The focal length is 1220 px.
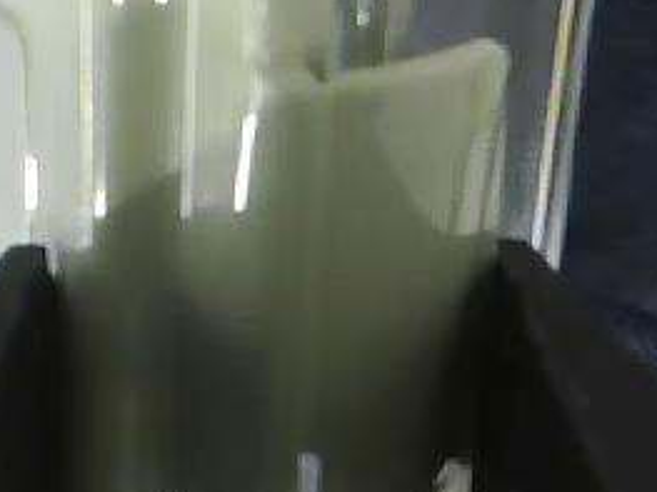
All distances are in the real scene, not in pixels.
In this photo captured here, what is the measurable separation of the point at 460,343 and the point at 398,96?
0.090ft

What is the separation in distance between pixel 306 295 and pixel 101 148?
19 millimetres

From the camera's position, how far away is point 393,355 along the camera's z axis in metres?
0.095

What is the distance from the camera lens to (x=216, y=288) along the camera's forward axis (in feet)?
0.294

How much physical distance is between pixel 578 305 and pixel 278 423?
0.094 feet

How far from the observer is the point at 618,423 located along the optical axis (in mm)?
88

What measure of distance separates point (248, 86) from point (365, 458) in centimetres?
3.1

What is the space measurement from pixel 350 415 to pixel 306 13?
0.102 feet

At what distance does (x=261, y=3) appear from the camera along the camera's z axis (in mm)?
80

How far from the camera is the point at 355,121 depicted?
0.083 m

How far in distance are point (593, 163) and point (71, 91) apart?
19.2 centimetres

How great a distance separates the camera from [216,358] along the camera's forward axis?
92 millimetres

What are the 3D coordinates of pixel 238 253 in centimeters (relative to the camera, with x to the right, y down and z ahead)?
(-0.6, 0.1, 8.7)

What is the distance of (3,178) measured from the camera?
0.379 ft

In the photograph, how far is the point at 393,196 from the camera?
0.088 metres

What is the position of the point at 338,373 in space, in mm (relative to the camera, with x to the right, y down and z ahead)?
(1, 9, 92)

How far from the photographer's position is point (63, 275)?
0.352ft

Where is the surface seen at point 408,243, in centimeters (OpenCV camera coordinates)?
(0.6, 0.0, 9.1)
